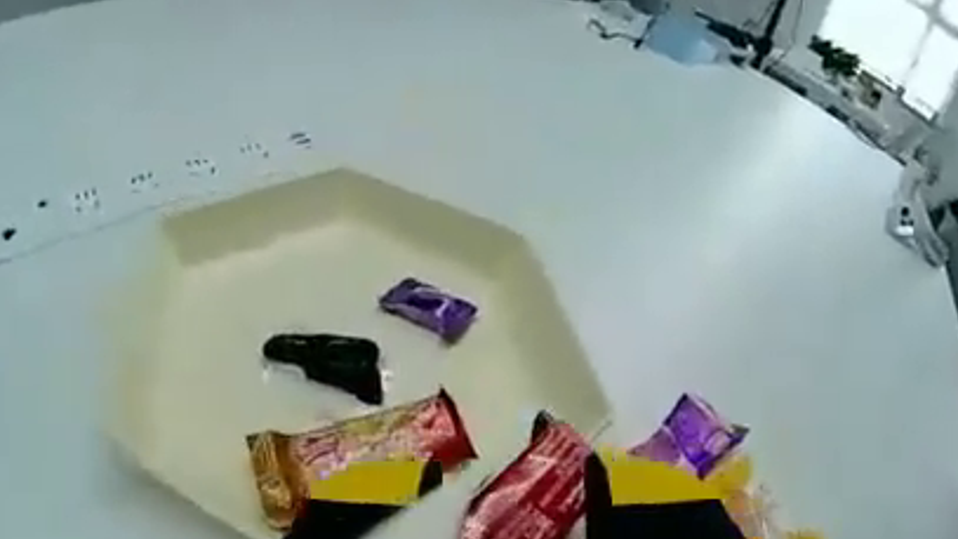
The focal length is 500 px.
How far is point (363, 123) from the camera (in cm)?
39.0
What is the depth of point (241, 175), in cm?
28.9
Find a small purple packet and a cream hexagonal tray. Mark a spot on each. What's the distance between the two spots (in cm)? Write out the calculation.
Small purple packet: at (429, 307), depth ≈ 23.4 cm
Cream hexagonal tray: at (191, 354), depth ≈ 17.7 cm
Gap across the image ≈ 9.9 cm
Depth gap = 23.4 − 17.7 = 5.7 cm
Total distance = √(gap across the image² + depth gap²) = √(9.9² + 5.7²) = 11.4 cm
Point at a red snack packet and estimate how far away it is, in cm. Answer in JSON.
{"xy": [521, 535], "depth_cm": 9.9}
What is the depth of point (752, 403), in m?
0.256
